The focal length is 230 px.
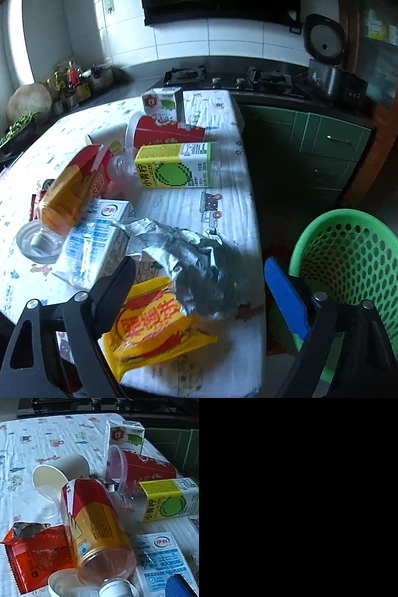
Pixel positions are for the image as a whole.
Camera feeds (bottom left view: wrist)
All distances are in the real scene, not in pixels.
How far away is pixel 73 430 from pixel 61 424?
0.064 meters

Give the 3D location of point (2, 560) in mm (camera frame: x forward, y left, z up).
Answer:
(282, 127, -83)

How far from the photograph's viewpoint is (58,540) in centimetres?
28.9

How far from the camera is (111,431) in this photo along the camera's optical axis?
1.283 feet

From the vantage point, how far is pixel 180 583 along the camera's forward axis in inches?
3.93

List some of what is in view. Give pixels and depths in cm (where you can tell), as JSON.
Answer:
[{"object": "orange wrapper", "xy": [39, 557], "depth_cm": 25.7}, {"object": "red cup", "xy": [145, 467], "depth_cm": 36.8}, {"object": "paper cup", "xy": [58, 476], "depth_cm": 35.0}, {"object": "stove", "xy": [92, 399]}, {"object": "red-yellow bottle", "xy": [96, 527], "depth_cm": 24.3}, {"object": "small carton", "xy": [124, 433], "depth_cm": 39.8}]

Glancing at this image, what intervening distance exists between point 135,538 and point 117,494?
82mm

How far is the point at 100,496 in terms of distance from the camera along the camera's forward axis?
29.5 cm

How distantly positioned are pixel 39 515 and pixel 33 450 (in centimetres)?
23.4

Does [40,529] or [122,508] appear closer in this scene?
[40,529]

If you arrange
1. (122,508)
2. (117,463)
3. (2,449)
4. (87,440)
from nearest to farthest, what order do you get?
1. (122,508)
2. (117,463)
3. (2,449)
4. (87,440)

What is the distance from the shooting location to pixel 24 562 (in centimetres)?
24.4

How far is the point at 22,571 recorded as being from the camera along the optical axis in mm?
239

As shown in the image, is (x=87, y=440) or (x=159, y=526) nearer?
(x=159, y=526)

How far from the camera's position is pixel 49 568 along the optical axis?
0.255m

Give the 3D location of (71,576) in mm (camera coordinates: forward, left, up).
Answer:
(249, 30, -88)

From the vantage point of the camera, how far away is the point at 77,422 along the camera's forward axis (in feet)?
2.287

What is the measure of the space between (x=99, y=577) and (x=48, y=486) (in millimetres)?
228
